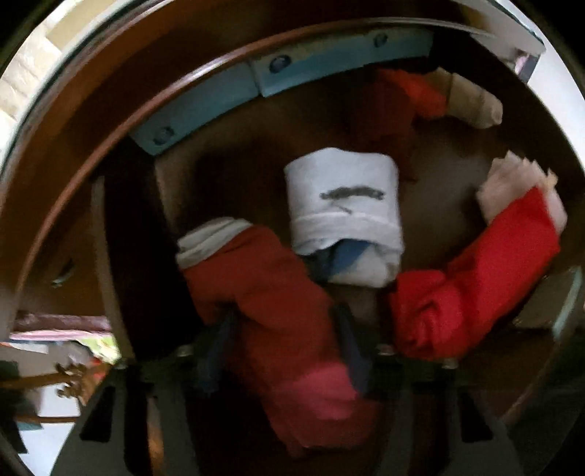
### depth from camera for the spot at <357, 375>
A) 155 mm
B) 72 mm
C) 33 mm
B)

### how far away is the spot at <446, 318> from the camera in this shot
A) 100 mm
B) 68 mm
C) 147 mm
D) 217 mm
A)

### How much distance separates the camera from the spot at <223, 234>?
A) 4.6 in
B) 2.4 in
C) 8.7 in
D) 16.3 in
A)

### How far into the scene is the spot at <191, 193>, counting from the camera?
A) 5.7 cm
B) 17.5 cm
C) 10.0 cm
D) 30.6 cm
B)

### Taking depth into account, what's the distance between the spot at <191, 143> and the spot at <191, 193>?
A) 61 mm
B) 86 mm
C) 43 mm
A)

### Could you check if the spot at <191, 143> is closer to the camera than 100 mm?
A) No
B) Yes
A)

